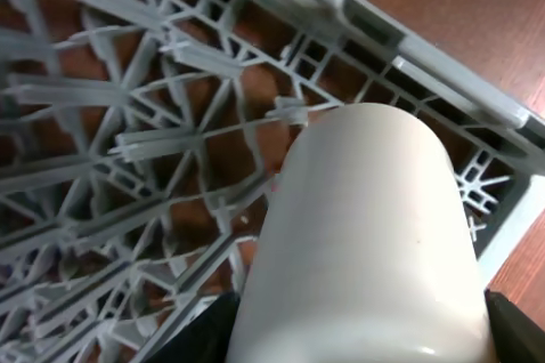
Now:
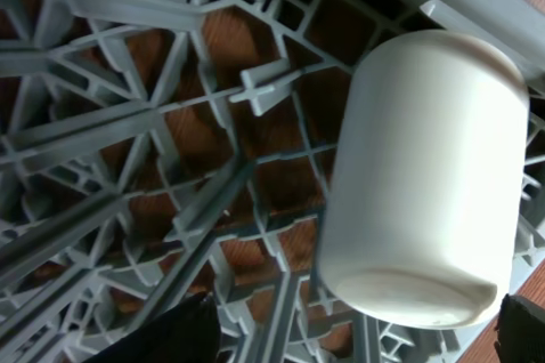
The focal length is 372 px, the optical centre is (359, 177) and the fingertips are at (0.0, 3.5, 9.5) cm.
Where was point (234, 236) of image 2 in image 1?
[249, 238]
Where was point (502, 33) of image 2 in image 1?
[443, 79]
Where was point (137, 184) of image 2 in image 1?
[179, 191]
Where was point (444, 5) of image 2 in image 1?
[404, 60]
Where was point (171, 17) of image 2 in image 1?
[222, 68]
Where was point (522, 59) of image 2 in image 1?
[464, 99]
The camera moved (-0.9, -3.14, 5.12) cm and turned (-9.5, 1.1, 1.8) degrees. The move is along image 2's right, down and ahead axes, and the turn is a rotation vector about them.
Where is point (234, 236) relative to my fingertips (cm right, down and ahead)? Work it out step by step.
Same point in image 1: (249, 238)
Lens distortion: small
Without the rotation = (249, 238) rotated by (9.5, -1.1, -1.8) degrees = (244, 179)
Shift in y = 179 - 236 = -57 px
Pixels from centre = 179 - 177 = 2 px
Depth = (focal length * move down - pixels from centre * move ahead) / shift = (372 * (-3.14) - 2 * 5.12) / (-57) = (-1168.08 - 10.24) / (-57) = -1178.32 / (-57) = 20.7 cm
Right of the camera = (x - centre x) * depth / focal length = (234 - 359) * 20.7 / 372 = -7.0 cm
Down from the camera = (y - centre y) * depth / focal length = (236 - 177) * 20.7 / 372 = 3.3 cm
From the fingertips = (right, down, depth) - fingertips = (-7.0, 3.3, 20.7) - (0.0, 3.5, 9.5) = (-7.0, -0.2, 11.2) cm
Between the fingers? no
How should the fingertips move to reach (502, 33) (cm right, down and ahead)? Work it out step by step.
Same point in image 1: (443, 79)
Lens distortion: small
Without the rotation = (443, 79) rotated by (9.5, -1.1, -1.8) degrees = (436, 7)
Shift in x = 436 - 502 = -66 px
Pixels from centre = 436 - 359 = 77 px
Depth = (focal length * move right - pixels from centre * move ahead) / shift = (372 * (-0.9) - 77 * 5.12) / (-66) = (-334.8 - 394.24) / (-66) = -729.04 / (-66) = 11.0 cm
Right of the camera = (x - centre x) * depth / focal length = (502 - 359) * 11.0 / 372 = 4.2 cm
Down from the camera = (y - centre y) * depth / focal length = (33 - 177) * 11.0 / 372 = -4.3 cm
From the fingertips = (right, down, depth) - fingertips = (4.2, -4.3, 11.0) - (0.0, 3.5, 9.5) = (4.2, -7.8, 1.5) cm
Between the fingers? no
